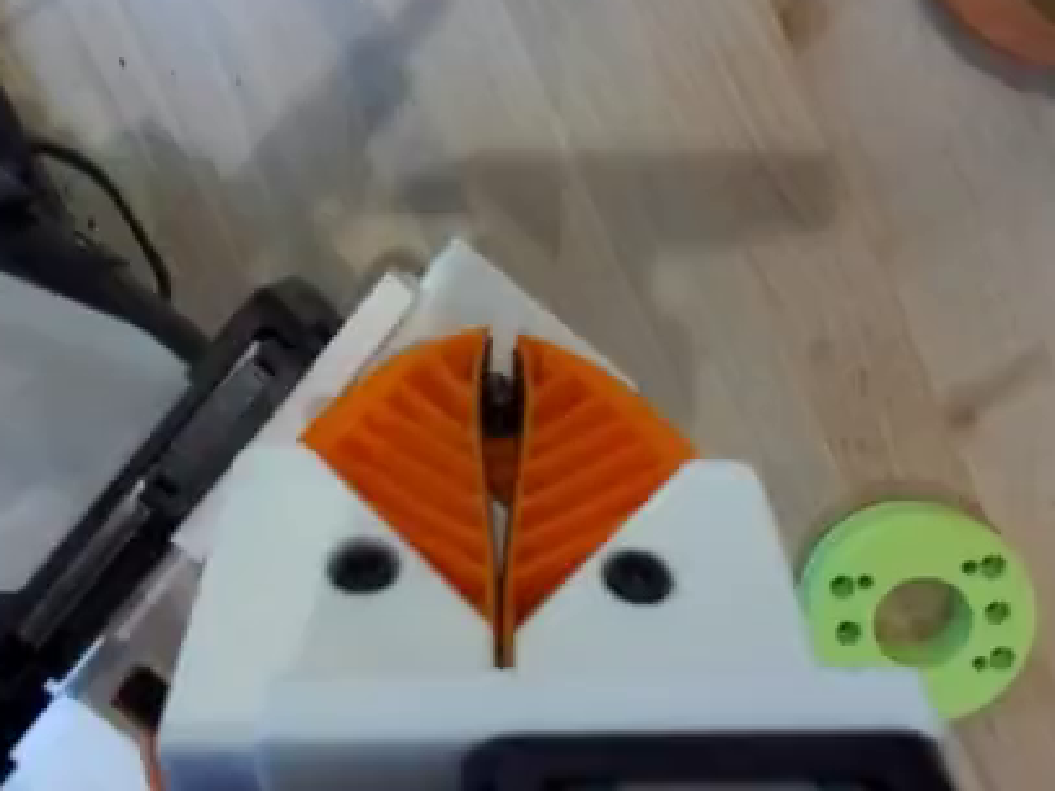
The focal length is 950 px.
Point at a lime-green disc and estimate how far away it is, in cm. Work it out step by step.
Location: (903, 543)
Edge pixels: (812, 550), (1031, 651)
Apparent size = sqrt((1031 - 812)^2 + (651 - 550)^2) = 241 px
Actual size ≈ 9.1 cm
Distance from the camera = focal length * actual size / apparent size = 950 * 9.1 / 241 = 35.9 cm
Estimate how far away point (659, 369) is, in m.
0.378
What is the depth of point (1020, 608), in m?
0.363
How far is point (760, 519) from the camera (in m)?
0.145
